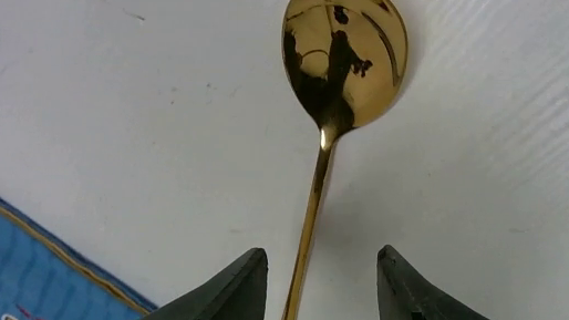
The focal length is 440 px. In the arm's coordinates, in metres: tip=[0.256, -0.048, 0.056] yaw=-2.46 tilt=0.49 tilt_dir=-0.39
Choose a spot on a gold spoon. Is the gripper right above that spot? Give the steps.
Gold spoon: pixel (337, 48)
Spot straight below the gripper: (341, 217)
Gap right in the picture ≈ 0.003 m
Gap up in the picture ≈ 0.066 m
Picture right, in the arm's axes = (cos(yaw), sin(yaw)) = (cos(-2.46), sin(-2.46)) = (-0.777, -0.630)
Picture up, in the arm's axes = (-sin(yaw), cos(yaw)) = (0.630, -0.777)
Move = gap right * picture right + gap up * picture up = 0.003 * (-0.777, -0.630) + 0.066 * (0.630, -0.777) = (0.039, -0.053) m
Target = tip + move = (0.256, -0.048) + (0.039, -0.053) = (0.295, -0.101) m
Distance to move = sqrt(0.039^2 + (-0.053)^2) = 0.066 m
Lined up (within 0.02 m)? 0.066 >= 0.02, so no
